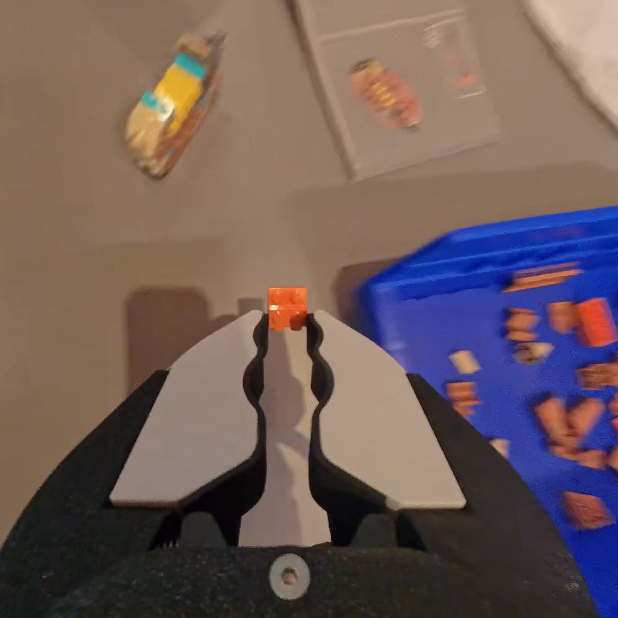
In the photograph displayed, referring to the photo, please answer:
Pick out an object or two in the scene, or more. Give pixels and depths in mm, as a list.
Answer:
- blue bin [410,285]: 197 mm
- small orange brick [287,308]: 136 mm
- partly built model [174,108]: 189 mm

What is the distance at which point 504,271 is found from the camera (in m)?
0.219

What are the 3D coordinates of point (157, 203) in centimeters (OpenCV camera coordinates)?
(-9.6, -6.4, 21.6)

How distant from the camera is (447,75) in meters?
0.273

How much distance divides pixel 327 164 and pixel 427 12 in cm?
13.5

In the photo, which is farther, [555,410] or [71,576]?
[555,410]

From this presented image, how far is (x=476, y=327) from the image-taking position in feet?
0.817

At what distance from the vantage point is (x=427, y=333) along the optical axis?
0.240 metres

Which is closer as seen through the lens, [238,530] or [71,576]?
[71,576]

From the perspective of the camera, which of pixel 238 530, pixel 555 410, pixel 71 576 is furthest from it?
pixel 555 410

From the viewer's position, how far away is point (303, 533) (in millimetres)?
204

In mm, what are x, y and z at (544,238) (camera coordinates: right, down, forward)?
(106, -30, 167)

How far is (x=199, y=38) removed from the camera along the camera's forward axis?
0.781 ft

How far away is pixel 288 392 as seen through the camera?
0.216 metres

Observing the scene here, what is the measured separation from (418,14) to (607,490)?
368 mm

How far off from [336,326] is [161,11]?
252 mm

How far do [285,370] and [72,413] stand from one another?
0.128 meters

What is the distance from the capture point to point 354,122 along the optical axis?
0.252 meters
